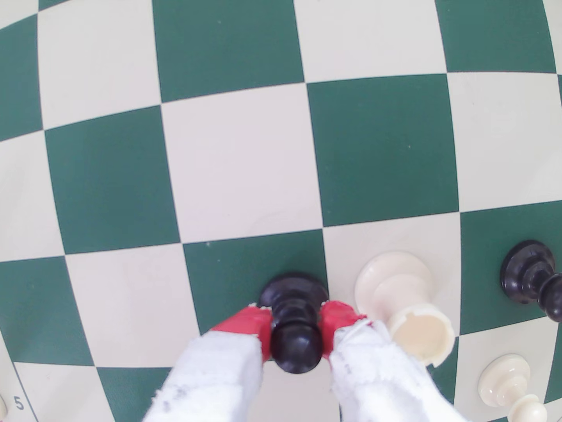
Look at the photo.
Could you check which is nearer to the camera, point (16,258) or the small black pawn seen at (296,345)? The small black pawn seen at (296,345) is in front.
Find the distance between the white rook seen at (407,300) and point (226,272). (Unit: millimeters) It comes to 49 mm.
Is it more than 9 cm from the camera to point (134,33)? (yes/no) yes
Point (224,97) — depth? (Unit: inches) Around 4.7 in.
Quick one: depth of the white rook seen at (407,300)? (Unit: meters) That's 0.103 m.
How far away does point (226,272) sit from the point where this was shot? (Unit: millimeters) I'd estimate 128 mm.
